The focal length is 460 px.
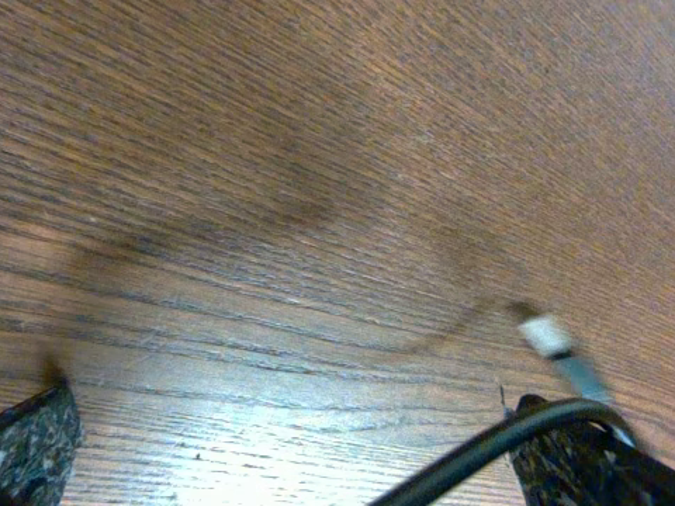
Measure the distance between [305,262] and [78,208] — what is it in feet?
0.172

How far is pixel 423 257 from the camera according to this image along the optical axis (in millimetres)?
132

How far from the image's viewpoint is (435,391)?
0.147 m

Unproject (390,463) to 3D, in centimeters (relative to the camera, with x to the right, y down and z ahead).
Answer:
(1.6, 6.6, 14.4)

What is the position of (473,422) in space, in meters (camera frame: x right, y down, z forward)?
(0.046, 0.058, 0.159)

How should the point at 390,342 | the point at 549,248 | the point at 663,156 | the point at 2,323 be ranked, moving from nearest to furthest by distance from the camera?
the point at 2,323 → the point at 390,342 → the point at 549,248 → the point at 663,156

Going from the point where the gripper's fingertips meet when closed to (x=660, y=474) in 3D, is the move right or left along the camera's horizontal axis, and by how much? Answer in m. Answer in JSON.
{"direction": "right", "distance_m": 0.054}

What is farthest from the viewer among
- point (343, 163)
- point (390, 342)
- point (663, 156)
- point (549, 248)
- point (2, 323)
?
point (663, 156)

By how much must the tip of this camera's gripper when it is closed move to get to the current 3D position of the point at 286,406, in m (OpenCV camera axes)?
(-0.005, 0.007, 0.026)

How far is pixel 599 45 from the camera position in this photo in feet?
0.488

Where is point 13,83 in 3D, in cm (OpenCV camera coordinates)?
(-5.8, -3.0, 7.7)

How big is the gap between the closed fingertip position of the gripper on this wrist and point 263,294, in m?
0.030

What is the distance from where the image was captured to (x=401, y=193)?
12.4cm

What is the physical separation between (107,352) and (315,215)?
0.186 feet

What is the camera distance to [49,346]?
0.292 ft

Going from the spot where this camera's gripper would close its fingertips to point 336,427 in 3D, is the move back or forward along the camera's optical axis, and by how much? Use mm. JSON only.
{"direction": "forward", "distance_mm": 36}

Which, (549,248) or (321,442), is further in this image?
(549,248)

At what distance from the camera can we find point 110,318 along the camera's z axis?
9.4 centimetres

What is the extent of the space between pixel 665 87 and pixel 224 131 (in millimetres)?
162

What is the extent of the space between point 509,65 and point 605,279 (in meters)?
0.093

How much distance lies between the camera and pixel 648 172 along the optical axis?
0.177 metres

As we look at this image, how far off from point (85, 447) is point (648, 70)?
20.5 centimetres

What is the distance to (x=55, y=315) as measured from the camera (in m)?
0.088

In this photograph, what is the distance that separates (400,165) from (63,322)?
88mm

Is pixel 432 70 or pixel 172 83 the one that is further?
pixel 432 70

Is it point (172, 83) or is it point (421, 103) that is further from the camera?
point (421, 103)

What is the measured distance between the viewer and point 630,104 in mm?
163
